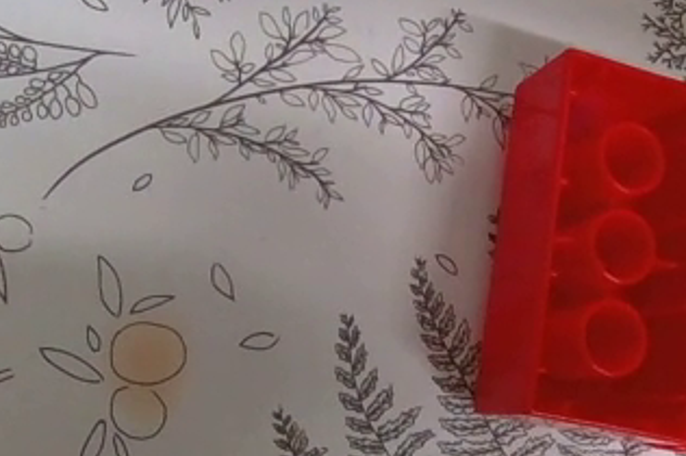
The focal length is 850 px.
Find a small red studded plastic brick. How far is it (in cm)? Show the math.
Location: (593, 302)
Edges: (585, 421), (631, 68)
Size in the image = √((631 − 585)² + (421 − 68)²) = 356 px
Real size ≈ 6.2 cm
Depth = focal length × real size / size in the image = 850 × 6.2 / 356 = 14.8 cm
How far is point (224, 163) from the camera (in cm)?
15.2
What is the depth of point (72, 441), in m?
0.140
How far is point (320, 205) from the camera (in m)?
0.155
